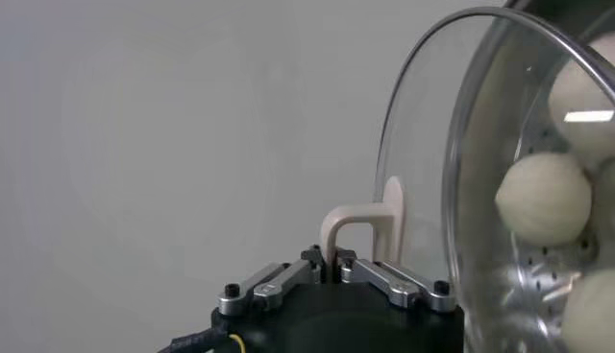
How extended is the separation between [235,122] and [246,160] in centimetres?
6.6

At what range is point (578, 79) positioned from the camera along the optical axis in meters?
0.191

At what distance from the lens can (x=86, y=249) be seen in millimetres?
581

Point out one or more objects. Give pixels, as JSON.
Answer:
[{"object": "glass", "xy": [543, 199]}]

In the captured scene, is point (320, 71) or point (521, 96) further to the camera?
point (320, 71)

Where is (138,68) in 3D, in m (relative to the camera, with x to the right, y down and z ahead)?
(-0.275, -0.184, 0.513)

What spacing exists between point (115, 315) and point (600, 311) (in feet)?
2.321

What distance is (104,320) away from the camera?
0.608m

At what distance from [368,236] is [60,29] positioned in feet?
1.997

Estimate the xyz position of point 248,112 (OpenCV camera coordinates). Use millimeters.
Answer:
(-97, -113, 521)

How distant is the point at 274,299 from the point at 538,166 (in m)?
0.234

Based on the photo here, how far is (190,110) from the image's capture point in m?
0.525

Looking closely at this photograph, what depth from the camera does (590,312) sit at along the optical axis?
0.180 metres

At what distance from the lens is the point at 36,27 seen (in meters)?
0.503

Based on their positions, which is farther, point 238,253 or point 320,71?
point 238,253

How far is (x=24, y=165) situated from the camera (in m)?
0.552

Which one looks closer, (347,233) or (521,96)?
(521,96)

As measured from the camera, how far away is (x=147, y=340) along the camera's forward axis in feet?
2.002
